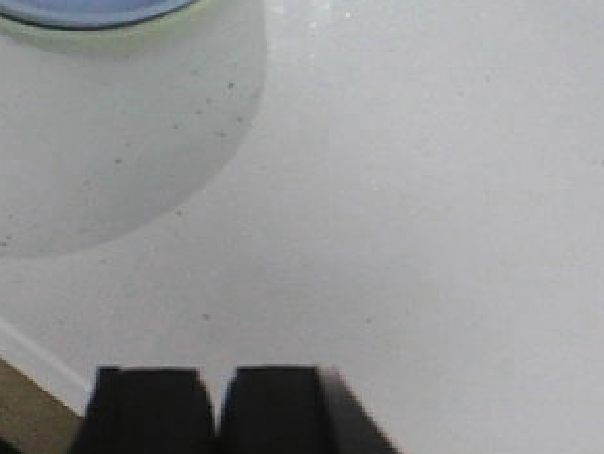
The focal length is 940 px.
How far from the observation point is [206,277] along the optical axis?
1.049 feet

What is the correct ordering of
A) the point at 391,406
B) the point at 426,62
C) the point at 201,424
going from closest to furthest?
the point at 201,424 < the point at 391,406 < the point at 426,62

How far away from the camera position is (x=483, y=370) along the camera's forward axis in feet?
1.056

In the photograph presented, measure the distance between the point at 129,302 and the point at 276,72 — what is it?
0.320 feet

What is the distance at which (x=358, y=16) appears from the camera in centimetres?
34.7

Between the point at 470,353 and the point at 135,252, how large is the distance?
0.380 feet

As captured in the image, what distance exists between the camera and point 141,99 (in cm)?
33.2

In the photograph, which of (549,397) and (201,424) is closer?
(201,424)

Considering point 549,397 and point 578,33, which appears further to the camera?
point 578,33

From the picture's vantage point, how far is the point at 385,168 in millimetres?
335

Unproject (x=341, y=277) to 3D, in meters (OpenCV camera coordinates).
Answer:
(0.013, 0.017, 0.324)

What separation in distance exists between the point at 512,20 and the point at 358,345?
13.2 centimetres

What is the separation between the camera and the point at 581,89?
0.348 meters

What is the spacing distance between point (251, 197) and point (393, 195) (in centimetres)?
4.9

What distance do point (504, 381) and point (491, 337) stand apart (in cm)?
1.5

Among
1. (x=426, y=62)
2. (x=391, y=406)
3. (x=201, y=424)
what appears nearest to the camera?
(x=201, y=424)

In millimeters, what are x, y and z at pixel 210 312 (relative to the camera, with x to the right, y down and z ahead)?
(-31, 29, 317)

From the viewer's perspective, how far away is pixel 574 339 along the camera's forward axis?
327 millimetres

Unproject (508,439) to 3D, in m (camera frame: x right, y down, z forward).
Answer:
(0.065, 0.068, 0.318)

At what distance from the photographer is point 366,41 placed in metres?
0.345

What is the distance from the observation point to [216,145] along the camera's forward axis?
1.085ft

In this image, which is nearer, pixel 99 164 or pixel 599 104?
pixel 99 164

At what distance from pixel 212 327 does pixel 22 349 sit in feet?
0.208
